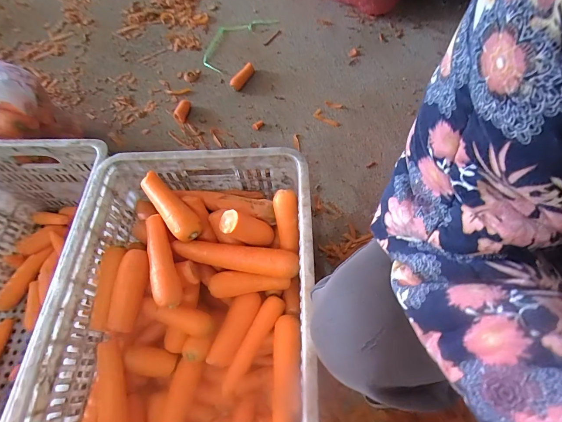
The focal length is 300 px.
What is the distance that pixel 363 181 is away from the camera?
0.784 metres

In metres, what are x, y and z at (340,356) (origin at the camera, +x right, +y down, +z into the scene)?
(0.053, 0.129, 0.264)

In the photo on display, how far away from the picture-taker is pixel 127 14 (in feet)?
2.756

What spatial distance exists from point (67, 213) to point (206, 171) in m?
0.386

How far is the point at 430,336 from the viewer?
0.229 meters

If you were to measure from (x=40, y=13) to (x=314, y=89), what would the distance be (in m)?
0.797

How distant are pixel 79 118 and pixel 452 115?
887 millimetres

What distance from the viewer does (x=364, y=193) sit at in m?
0.767

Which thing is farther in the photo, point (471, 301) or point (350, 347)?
point (350, 347)

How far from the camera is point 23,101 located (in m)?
0.562

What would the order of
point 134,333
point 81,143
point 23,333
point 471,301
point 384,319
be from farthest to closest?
point 23,333, point 81,143, point 134,333, point 384,319, point 471,301

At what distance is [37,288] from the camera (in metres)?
0.629

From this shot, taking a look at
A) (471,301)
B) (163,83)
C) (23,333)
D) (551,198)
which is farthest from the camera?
(163,83)

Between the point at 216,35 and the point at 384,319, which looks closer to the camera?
the point at 384,319

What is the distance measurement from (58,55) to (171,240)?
74.7 centimetres

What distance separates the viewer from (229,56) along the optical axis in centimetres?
86.0

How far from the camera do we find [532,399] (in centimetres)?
16.1

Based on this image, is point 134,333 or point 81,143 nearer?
point 134,333

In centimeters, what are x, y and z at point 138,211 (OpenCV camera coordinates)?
(-27.2, 0.1, 57.4)

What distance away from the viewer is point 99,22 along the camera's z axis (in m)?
0.866

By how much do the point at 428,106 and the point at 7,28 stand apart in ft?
3.862

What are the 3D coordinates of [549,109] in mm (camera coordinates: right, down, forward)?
(122, -46, 137)
